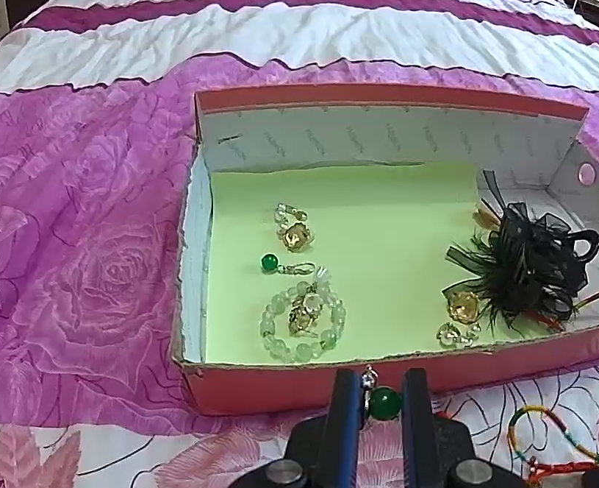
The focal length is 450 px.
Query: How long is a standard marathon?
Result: A standard marathon is about 42.2 kilometres long.
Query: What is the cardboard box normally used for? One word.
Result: Storage
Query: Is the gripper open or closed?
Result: Closed on an object
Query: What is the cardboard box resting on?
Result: A floral bedspread
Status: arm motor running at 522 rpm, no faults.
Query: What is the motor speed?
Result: The arm motor is running at 522 rpm.
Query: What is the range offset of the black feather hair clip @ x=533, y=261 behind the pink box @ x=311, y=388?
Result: by 1.3 inches
